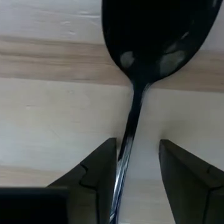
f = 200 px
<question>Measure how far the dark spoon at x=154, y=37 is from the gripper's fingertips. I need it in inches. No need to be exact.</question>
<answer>2</answer>
